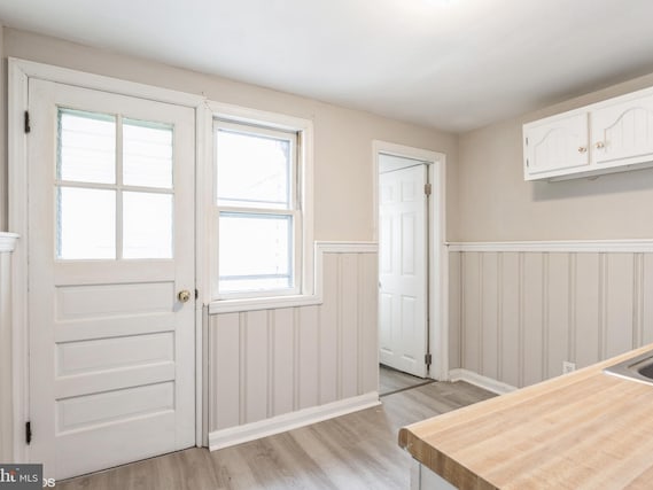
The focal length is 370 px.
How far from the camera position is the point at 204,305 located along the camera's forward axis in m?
2.23

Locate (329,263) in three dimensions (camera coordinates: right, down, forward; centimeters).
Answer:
(3, 13, 268)

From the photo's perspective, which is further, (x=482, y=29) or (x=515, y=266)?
(x=515, y=266)

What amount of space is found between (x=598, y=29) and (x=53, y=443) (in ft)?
11.1

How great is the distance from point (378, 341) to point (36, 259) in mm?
2244

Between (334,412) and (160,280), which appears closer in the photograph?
(160,280)

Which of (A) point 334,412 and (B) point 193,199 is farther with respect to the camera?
(A) point 334,412

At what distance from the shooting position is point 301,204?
261 centimetres

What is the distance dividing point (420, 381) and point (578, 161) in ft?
7.17

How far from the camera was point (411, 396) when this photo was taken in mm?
3018

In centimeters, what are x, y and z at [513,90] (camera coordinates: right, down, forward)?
(127, -105, 247)

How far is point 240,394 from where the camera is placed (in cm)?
233

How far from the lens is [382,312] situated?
12.8 ft

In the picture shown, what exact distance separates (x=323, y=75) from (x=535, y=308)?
2309 mm

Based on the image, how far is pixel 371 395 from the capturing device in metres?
2.85

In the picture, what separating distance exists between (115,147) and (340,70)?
4.44 ft

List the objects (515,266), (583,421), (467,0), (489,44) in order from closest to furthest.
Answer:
(583,421) → (467,0) → (489,44) → (515,266)

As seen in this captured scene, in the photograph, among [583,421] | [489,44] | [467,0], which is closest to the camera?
[583,421]

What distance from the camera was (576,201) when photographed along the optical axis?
2.59m

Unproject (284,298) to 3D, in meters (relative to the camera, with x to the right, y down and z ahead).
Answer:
(-0.29, 0.36, 2.49)

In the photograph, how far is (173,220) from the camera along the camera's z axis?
2161 millimetres

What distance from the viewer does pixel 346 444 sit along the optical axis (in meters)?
2.28

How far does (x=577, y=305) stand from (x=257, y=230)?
2.30 metres
